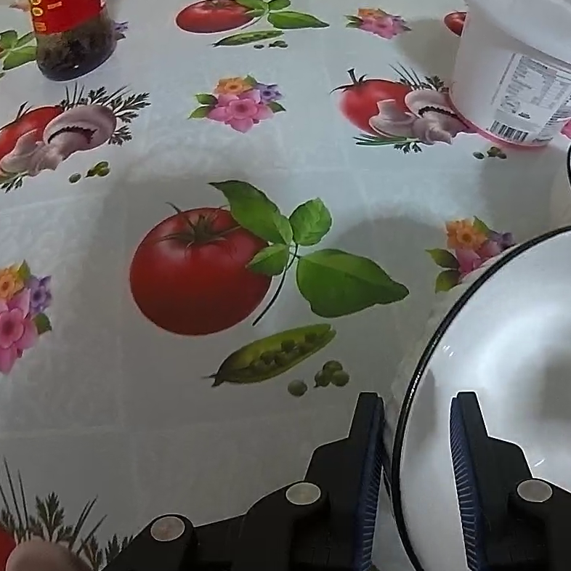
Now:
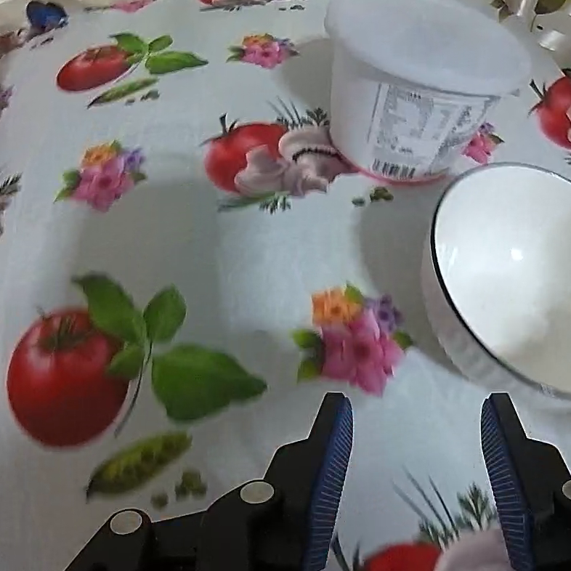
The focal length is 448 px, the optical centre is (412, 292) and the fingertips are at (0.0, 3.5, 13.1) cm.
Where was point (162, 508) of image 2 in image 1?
[297, 399]
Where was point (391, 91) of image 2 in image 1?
[523, 61]
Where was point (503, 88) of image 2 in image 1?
out of view
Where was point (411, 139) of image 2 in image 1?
[531, 105]
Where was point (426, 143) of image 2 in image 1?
[542, 111]
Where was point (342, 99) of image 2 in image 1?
[469, 66]
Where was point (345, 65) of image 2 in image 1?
[478, 35]
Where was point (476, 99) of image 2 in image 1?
out of view
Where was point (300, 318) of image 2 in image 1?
[436, 240]
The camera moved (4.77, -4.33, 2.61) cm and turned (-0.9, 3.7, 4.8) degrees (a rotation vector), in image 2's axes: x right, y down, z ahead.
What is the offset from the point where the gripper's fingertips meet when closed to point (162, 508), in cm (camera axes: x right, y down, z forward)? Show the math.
In image 1: (297, 399)
Lens distortion: too large to triangulate
Depth by eye ≈ 14.5 cm
Right of the camera ≈ -10.1 cm
Down from the camera ≈ 8.7 cm
Offset = (right, down, depth) - fingertips = (-10.1, 8.7, 14.5) - (0.0, 3.5, 13.1) = (-10.1, 5.2, 1.4) cm
Is that point where the fingertips would close? no
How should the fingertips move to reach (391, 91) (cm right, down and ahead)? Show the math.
In image 1: (523, 61)
Lens distortion: too large to triangulate
Depth by eye ≈ 20.3 cm
Right of the camera ≈ -1.0 cm
Down from the camera ≈ -9.8 cm
Offset = (right, down, depth) - fingertips = (-1.0, -9.8, 20.3) - (0.0, 3.5, 13.1) = (-1.0, -13.3, 7.2) cm
Is that point where the fingertips would close? no
